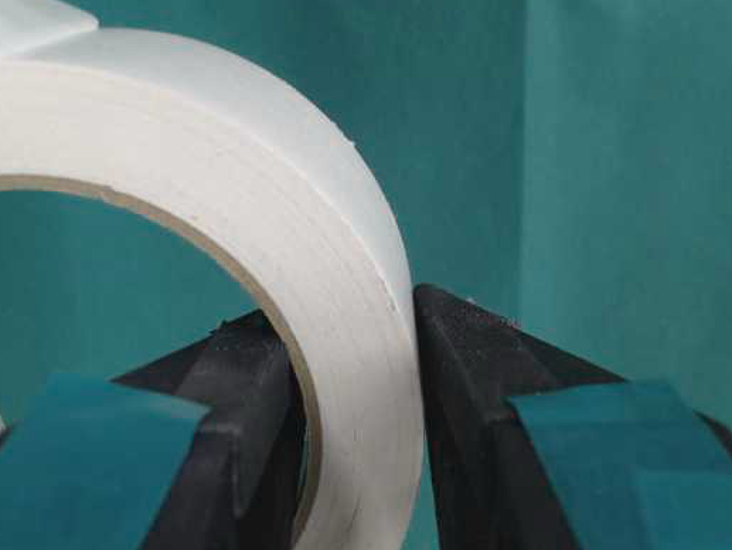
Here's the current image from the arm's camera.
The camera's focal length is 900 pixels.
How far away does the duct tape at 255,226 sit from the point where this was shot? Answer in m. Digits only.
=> 0.118
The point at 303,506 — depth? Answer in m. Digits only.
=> 0.137
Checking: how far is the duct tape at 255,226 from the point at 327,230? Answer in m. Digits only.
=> 0.010
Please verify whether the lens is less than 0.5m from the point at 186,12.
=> Yes.
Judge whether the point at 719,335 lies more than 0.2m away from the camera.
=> Yes.
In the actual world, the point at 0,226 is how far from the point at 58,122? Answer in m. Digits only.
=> 0.201
